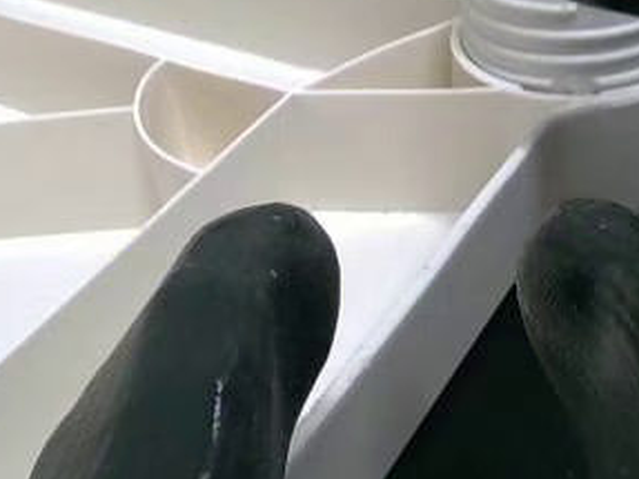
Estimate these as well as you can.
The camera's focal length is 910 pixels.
(1) Report the depth value at the surface at [502, 152].
A) 3 cm
B) 18 cm
C) 10 cm
D) 5 cm
Solution: B
(2) Report the depth value at the surface at [513, 63].
A) 17 cm
B) 8 cm
C) 25 cm
D) 12 cm
Solution: A
(3) Report the depth value at the surface at [401, 177].
A) 37 cm
B) 19 cm
Solution: B
